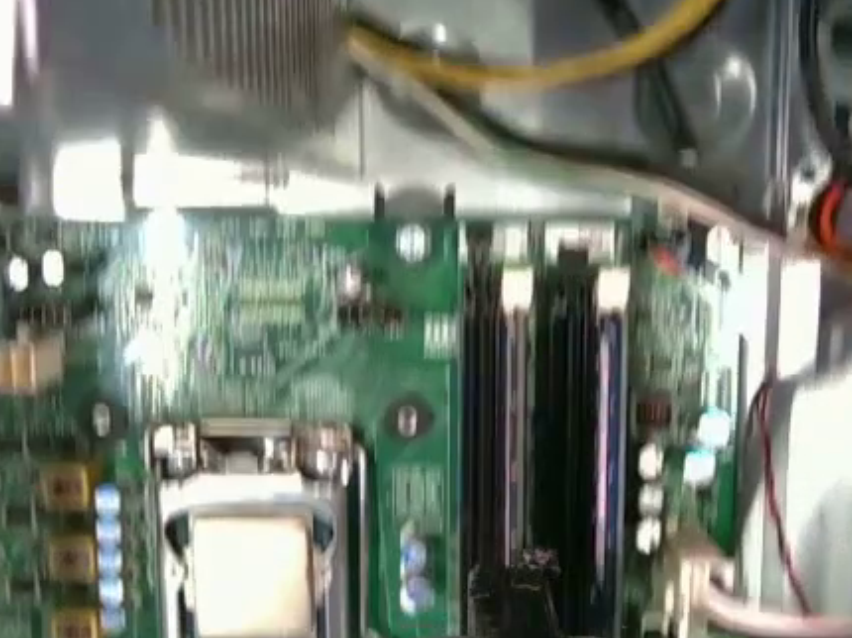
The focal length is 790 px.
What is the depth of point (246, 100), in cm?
9.2
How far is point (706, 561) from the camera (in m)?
0.175
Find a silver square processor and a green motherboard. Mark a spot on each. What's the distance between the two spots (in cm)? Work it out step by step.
Silver square processor: pixel (250, 561), depth ≈ 19.0 cm
Green motherboard: pixel (153, 452), depth ≈ 19.0 cm
Gap across the image ≈ 3.5 cm
Depth gap = 19.0 - 19.0 = 0.0 cm
Distance = √(gap across the image² + depth gap²) = √(3.5² + 0.0²) = 3.5 cm
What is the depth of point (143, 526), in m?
0.193
